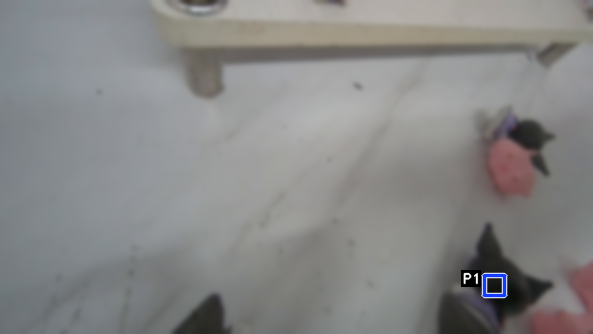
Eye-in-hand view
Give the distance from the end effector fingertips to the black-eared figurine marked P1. 5 inches.
